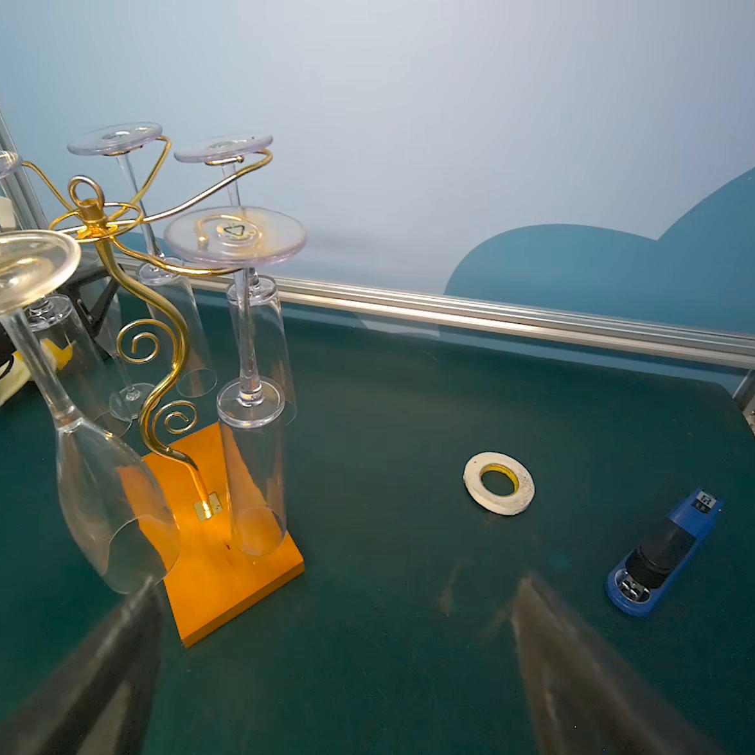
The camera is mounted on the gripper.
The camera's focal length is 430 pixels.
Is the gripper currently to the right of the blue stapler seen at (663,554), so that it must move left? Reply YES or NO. NO
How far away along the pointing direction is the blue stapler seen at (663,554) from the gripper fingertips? 190 mm
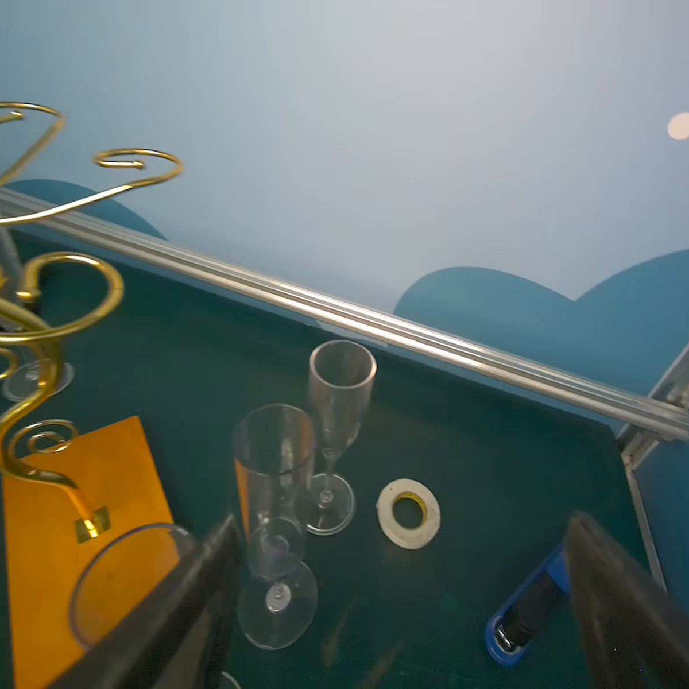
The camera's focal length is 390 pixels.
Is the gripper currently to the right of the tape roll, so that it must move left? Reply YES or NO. NO
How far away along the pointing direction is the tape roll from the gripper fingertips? 213 mm
